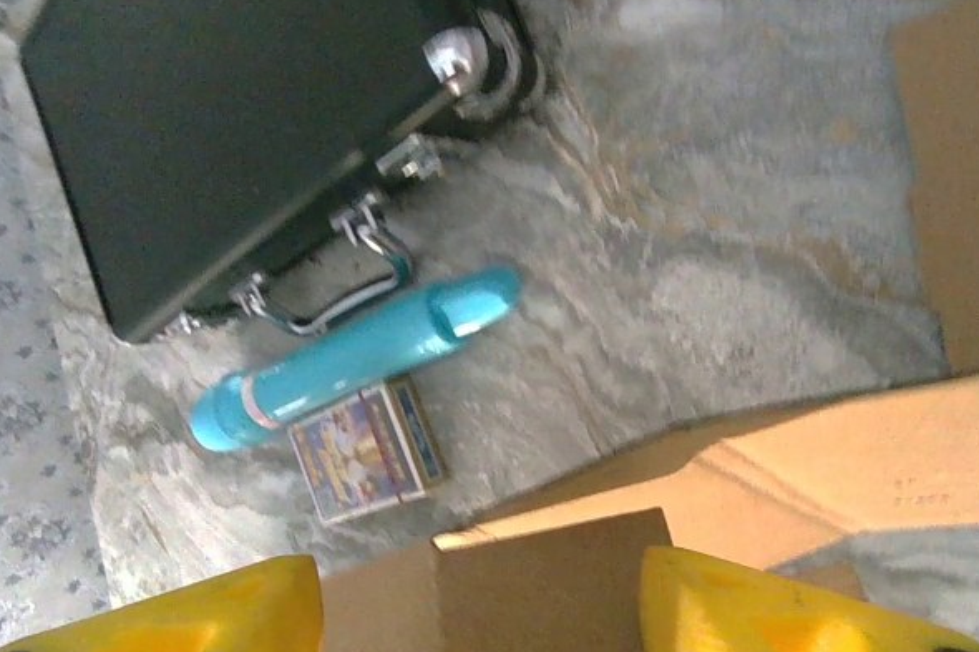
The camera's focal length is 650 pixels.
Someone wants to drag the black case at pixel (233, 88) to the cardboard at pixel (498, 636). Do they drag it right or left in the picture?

right

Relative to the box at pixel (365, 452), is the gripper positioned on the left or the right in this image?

right

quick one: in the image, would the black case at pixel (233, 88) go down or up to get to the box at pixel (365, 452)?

down

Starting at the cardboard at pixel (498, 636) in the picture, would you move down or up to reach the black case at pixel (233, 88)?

up

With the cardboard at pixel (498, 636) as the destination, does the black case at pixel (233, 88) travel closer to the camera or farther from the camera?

closer

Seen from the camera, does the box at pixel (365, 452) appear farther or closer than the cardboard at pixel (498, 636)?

farther

